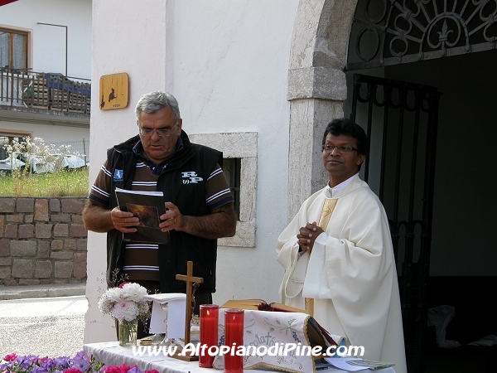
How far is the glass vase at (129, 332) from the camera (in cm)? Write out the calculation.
Opposite edges: (125, 320), (125, 346)
True size ≈ 11.7 cm
Apparent size = 346 - 320 = 26 px
Focal length ≈ 790 px
Distance = focal length × true size / apparent size = 790 × 11.7 / 26 = 355.5 cm
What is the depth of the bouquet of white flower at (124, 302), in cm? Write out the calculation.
Opposite edges: (98, 302), (148, 301)
True size ≈ 22.2 cm
Apparent size = √((148 - 98)² + (302 - 301)²) = 50 px
Distance = focal length × true size / apparent size = 790 × 22.2 / 50 = 350.8 cm
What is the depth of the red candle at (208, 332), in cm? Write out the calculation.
Opposite edges: (209, 304), (208, 367)
True size ≈ 24.9 cm
Apparent size = √((209 - 208)² + (367 - 304)²) = 63 px
Distance = focal length × true size / apparent size = 790 × 24.9 / 63 = 312.2 cm
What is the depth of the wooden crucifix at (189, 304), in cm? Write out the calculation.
Opposite edges: (191, 261), (185, 344)
True size ≈ 34.6 cm
Apparent size = √((191 - 185)² + (344 - 261)²) = 83 px
Distance = focal length × true size / apparent size = 790 × 34.6 / 83 = 329.3 cm
